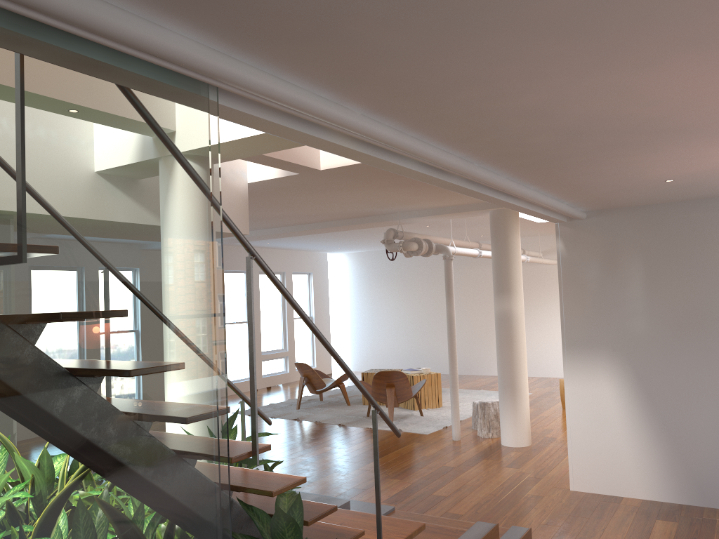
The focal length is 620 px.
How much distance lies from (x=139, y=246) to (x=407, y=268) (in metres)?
12.6

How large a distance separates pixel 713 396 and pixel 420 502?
2.42 meters

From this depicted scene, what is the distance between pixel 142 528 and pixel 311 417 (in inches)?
304

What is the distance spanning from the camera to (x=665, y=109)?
2.34 metres

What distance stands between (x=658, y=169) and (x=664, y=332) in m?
1.89

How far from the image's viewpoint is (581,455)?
522 cm

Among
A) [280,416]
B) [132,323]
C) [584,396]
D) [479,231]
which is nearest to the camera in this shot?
[132,323]

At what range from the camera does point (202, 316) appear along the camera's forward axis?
1629 mm

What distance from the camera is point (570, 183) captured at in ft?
12.6

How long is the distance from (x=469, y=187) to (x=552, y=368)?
31.6 feet

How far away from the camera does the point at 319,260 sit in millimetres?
14290

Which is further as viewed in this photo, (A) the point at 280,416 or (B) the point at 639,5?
(A) the point at 280,416

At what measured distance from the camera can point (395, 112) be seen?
2.23m

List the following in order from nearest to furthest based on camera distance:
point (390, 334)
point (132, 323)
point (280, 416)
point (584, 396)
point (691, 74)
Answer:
point (132, 323)
point (691, 74)
point (584, 396)
point (280, 416)
point (390, 334)

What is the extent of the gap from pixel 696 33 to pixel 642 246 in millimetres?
3663

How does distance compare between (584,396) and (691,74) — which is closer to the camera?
(691,74)

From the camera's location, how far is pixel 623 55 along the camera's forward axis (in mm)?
1776

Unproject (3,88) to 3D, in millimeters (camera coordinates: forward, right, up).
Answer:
(1219, -697, 354)

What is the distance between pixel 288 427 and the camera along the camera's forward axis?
27.5 ft

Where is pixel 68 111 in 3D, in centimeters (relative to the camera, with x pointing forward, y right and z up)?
(134, -62, 34)

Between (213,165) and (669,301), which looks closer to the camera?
(213,165)

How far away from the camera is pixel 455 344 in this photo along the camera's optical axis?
23.9 feet

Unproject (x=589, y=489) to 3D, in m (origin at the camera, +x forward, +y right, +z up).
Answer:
(5.18, 1.91, -1.83)
